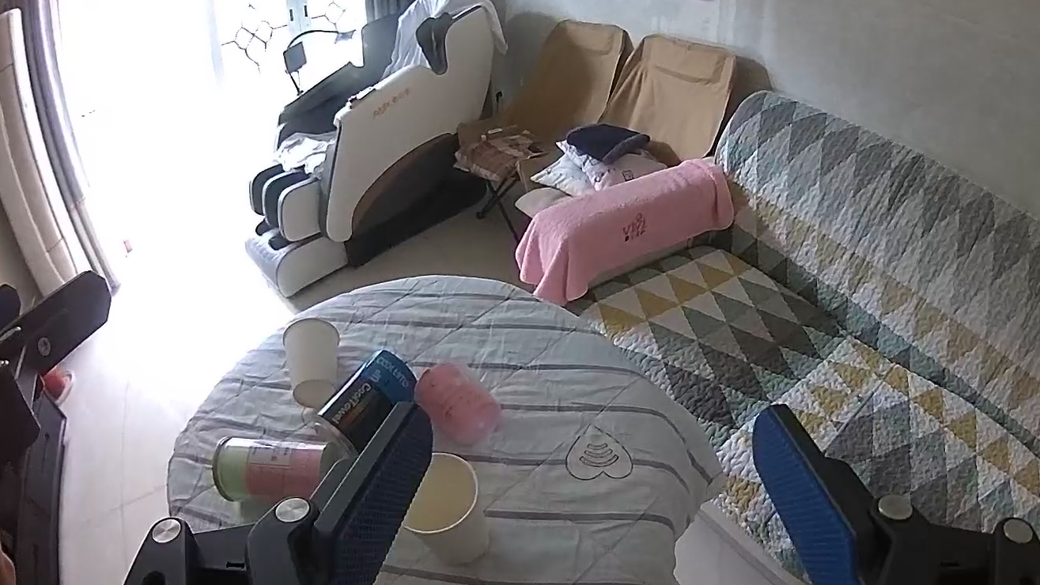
Q: If the pink towel at [579, 239] and the white paper cup at [311, 340] were each laid flat in a case, which would need the longer case, the pink towel at [579, 239] or the white paper cup at [311, 340]?
(A) the white paper cup
(B) the pink towel
A: (B) the pink towel
Q: In a horizontally flipped, selfie-style version of this photo, is the white paper cup at [311, 340] on the right or left?
(A) right
(B) left
A: (A) right
Q: When sorting by increasing size, is it an error if the pink towel at [579, 239] comes later than the white paper cup at [311, 340]?
(A) yes
(B) no
A: (B) no
